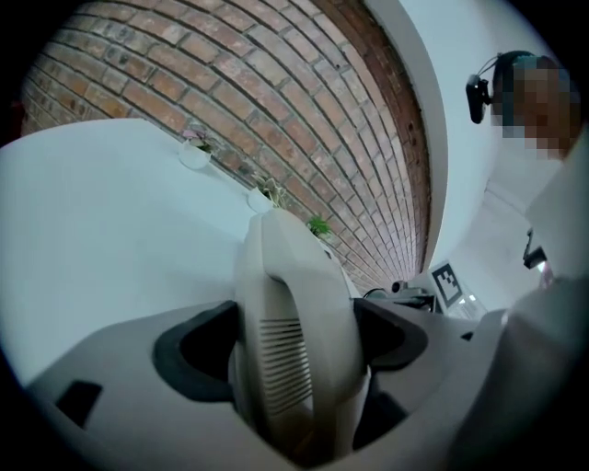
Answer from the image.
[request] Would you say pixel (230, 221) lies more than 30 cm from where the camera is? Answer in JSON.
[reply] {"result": false}
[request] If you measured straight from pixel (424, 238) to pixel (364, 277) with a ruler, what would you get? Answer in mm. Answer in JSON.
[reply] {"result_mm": 757}
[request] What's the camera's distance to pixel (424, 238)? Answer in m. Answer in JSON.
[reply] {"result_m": 1.063}
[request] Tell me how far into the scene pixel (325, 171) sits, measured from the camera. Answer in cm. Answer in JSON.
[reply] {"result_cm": 41.4}
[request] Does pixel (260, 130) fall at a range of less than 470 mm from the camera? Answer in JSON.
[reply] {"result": true}
